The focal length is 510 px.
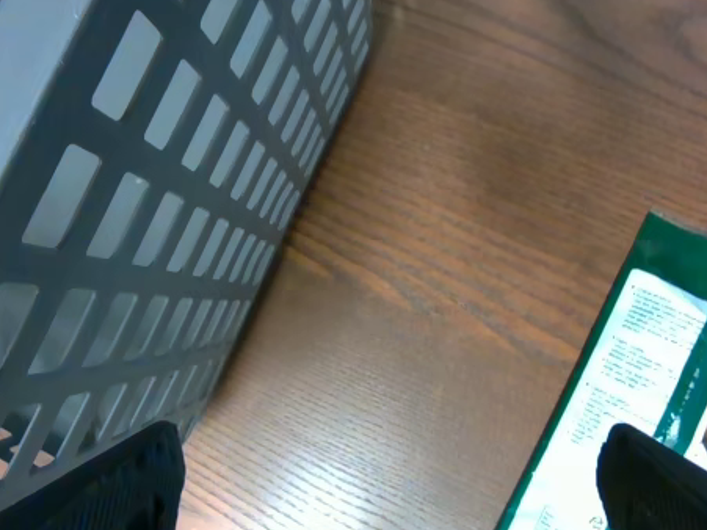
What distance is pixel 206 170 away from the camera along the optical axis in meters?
0.184

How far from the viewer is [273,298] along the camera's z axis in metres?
0.359

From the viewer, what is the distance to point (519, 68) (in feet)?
1.152

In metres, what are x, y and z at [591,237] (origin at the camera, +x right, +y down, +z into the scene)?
(0.158, -0.018, 0.328)

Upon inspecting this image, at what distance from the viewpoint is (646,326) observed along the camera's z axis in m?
0.307

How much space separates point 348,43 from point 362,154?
0.093 meters

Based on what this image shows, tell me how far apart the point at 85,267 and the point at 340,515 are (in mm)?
257

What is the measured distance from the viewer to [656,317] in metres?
0.306

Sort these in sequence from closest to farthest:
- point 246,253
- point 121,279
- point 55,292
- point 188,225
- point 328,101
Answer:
1. point 55,292
2. point 121,279
3. point 188,225
4. point 246,253
5. point 328,101

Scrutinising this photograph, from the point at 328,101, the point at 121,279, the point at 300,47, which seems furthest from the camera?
the point at 328,101

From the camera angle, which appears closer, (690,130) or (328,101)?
(328,101)

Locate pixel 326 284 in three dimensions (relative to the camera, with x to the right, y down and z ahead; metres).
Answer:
(-0.018, 0.014, 0.354)

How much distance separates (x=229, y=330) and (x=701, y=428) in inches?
11.15

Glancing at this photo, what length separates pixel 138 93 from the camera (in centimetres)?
13.4

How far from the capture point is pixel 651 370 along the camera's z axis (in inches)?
11.82

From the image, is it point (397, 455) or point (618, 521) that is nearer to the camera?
point (618, 521)

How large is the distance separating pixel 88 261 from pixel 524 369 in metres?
0.266

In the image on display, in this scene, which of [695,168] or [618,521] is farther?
[695,168]

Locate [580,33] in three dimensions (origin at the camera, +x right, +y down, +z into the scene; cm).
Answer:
(15.9, -16.2, 34.8)

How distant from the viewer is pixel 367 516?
0.329m

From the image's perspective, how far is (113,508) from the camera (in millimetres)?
78

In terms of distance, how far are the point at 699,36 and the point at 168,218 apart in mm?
367

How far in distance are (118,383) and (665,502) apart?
0.178 metres
